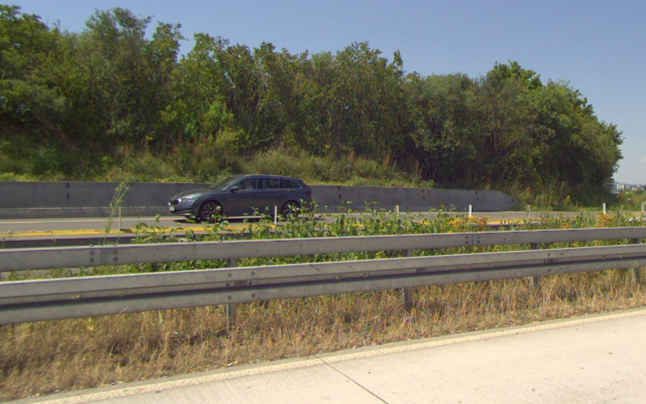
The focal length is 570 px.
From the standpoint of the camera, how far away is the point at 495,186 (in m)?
31.9

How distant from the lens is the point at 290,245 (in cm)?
580

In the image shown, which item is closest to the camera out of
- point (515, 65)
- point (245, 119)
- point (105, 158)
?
point (105, 158)

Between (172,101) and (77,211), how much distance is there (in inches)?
249

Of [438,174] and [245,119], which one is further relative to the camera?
[438,174]

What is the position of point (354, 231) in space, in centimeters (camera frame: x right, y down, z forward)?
(40, 34, 707)

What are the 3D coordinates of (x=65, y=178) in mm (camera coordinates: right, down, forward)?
(-8077, -731, 19006)

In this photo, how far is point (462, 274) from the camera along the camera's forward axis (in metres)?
6.37

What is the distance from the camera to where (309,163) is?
2477 cm

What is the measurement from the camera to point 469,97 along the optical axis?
31639mm

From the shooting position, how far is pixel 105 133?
2184 cm

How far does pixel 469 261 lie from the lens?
21.5 ft

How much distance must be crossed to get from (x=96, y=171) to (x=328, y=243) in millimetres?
15731

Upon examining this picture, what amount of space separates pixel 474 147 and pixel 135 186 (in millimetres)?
21793

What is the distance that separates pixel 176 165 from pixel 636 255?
682 inches

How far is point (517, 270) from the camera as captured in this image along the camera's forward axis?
6721 millimetres

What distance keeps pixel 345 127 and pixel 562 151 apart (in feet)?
75.0

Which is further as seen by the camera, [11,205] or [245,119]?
[245,119]

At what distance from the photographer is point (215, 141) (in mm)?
22588

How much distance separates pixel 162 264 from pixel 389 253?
2.60m

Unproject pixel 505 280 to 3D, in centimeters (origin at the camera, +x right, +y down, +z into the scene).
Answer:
(250, 102, 765)

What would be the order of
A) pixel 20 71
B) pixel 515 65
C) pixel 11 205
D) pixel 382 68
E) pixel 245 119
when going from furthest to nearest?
1. pixel 515 65
2. pixel 382 68
3. pixel 245 119
4. pixel 20 71
5. pixel 11 205

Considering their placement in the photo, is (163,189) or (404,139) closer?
(163,189)
